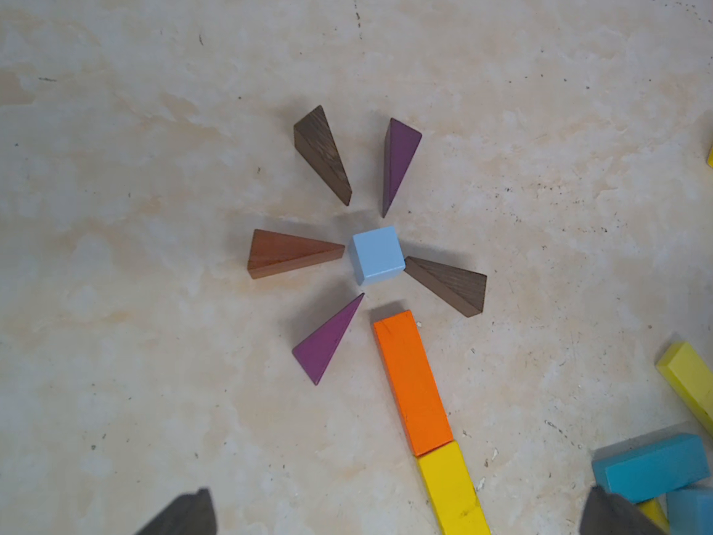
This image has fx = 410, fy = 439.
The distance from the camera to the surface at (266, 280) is 292 mm.
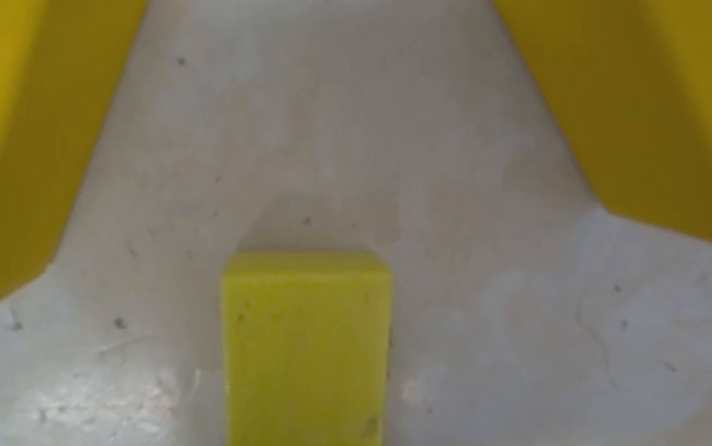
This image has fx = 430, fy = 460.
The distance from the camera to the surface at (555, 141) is 84 mm.
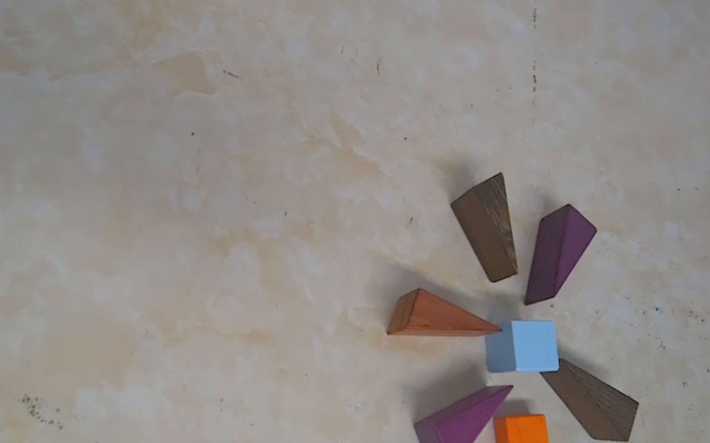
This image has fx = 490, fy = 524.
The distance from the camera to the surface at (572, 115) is 418 mm.
